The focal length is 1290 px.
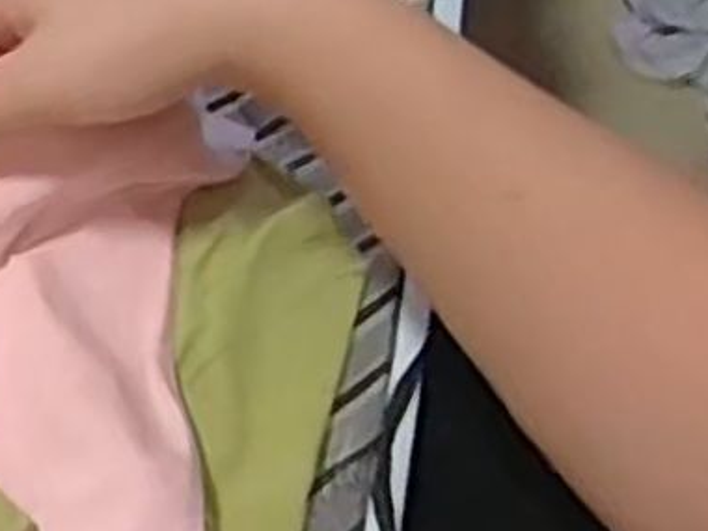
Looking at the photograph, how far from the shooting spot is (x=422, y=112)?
15.27 inches

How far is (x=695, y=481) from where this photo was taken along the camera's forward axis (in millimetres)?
390

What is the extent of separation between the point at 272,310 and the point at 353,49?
13.2 cm

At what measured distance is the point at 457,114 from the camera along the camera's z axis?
386 millimetres

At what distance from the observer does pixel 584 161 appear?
38.4cm

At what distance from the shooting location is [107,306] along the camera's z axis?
470 mm

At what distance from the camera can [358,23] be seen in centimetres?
38.2

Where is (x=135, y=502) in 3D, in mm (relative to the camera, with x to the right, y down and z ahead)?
(-70, 76, 419)

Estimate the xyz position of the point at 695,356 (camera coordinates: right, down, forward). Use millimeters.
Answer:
(89, 23, 384)

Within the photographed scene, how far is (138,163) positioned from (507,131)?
0.482 ft

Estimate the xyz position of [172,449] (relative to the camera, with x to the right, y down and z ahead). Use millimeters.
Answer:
(-61, 61, 437)

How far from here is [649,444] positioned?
395 mm

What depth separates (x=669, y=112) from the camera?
1150 mm

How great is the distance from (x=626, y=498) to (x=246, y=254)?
159mm

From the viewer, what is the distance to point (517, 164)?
38.8 centimetres
